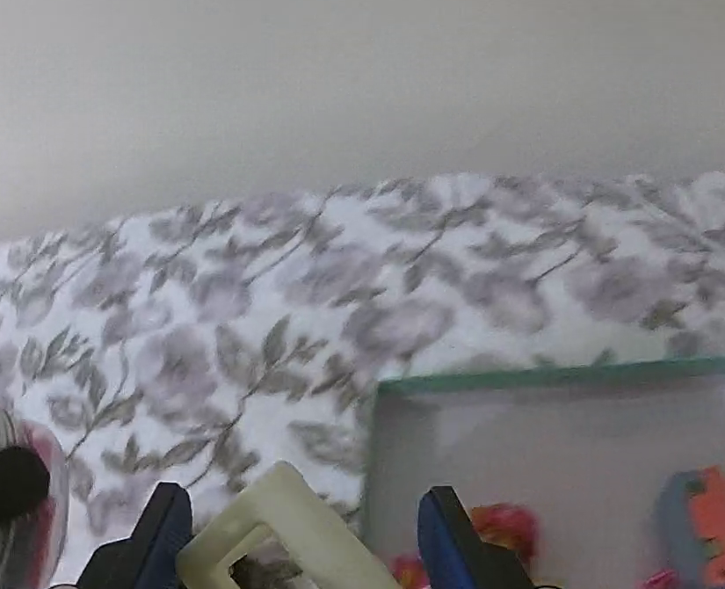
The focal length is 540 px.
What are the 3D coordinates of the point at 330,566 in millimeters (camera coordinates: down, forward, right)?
(54, 99, -5)

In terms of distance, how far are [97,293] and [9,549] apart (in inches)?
14.53

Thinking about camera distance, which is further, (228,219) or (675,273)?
(228,219)

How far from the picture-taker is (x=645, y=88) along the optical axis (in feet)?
1.23

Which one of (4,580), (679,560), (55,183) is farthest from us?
(55,183)

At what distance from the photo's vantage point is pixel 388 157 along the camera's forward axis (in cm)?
45.0

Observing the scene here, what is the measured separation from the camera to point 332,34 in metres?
0.39

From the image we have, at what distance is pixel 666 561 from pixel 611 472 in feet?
0.19

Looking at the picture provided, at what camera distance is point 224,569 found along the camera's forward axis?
101 millimetres

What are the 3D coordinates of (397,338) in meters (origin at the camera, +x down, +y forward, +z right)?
(0.028, 0.346, 0.023)

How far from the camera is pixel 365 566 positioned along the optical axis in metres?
0.10

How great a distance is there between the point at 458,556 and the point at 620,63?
16.04 inches

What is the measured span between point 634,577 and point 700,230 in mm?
269

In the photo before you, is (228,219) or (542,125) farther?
(228,219)

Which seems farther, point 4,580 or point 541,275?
point 541,275

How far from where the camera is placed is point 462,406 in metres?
0.30

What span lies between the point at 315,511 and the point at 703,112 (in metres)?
0.45

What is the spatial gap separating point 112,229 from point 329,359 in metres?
0.30

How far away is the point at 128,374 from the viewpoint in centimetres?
36.9

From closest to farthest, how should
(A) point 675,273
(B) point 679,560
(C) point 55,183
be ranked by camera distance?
(B) point 679,560 < (A) point 675,273 < (C) point 55,183

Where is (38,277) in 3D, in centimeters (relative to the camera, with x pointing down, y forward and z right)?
(-2.5, 48.3, -33.0)

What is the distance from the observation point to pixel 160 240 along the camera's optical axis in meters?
0.47

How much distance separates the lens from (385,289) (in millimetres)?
377
